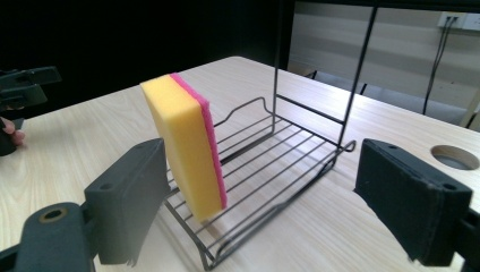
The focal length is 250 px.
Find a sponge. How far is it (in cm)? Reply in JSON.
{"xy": [179, 108], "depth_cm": 15.7}
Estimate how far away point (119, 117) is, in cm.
44.5
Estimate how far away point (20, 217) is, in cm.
27.0
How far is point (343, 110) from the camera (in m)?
0.418
